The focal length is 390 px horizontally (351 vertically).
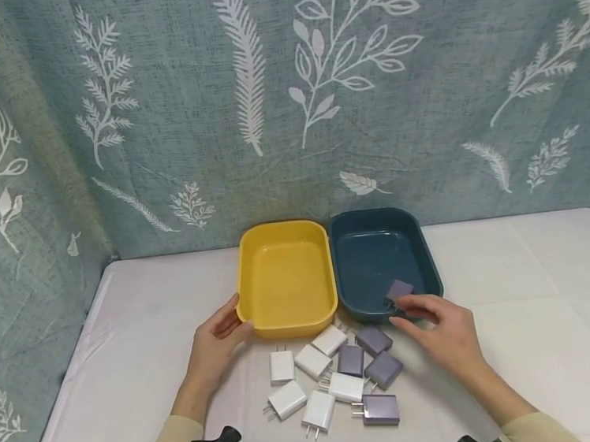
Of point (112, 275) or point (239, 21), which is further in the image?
point (112, 275)

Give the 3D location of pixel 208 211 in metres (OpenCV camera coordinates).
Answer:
(-0.153, -0.018, 0.683)

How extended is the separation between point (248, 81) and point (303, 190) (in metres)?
0.263

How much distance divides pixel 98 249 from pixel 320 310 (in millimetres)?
452

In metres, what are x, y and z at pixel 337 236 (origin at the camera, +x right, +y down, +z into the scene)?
(0.085, 0.035, 0.800)

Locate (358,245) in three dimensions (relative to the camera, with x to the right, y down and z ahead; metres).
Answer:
(0.125, 0.052, 0.775)

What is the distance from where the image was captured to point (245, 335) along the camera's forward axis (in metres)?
0.594

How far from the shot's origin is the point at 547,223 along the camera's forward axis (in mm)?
774

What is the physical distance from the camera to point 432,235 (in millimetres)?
795

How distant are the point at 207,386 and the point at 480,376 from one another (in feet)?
1.154

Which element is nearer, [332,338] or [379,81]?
[379,81]

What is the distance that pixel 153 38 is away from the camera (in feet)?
1.490

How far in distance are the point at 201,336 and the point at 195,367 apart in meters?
0.048

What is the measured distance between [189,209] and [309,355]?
33.1cm

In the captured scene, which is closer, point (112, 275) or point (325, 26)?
point (325, 26)

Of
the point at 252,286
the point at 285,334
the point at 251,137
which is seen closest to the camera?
the point at 251,137

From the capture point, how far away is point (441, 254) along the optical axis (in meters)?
0.758

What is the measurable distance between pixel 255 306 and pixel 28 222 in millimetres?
377

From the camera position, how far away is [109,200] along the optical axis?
25.98 inches

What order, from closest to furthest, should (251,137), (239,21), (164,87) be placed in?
(239,21) < (164,87) < (251,137)

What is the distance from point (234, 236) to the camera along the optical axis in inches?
30.84

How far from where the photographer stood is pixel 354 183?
0.693 meters

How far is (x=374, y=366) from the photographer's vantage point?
0.590m
